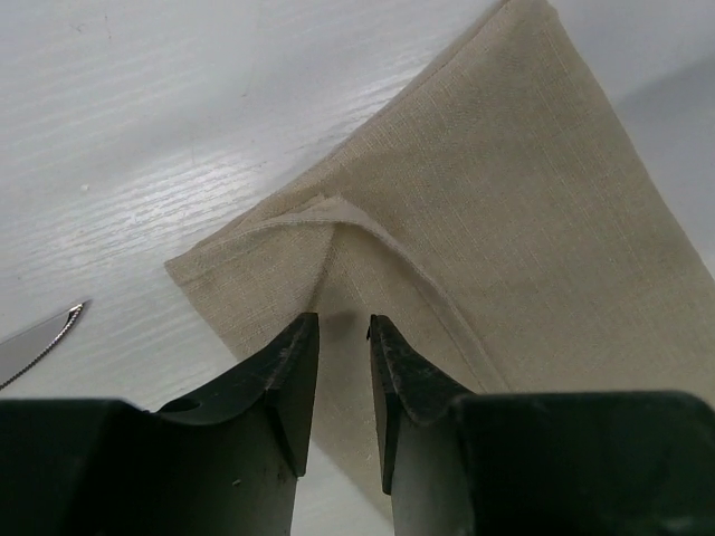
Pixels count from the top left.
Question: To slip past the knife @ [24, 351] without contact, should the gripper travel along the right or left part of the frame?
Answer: right

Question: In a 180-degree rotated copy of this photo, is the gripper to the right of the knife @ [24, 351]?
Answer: no

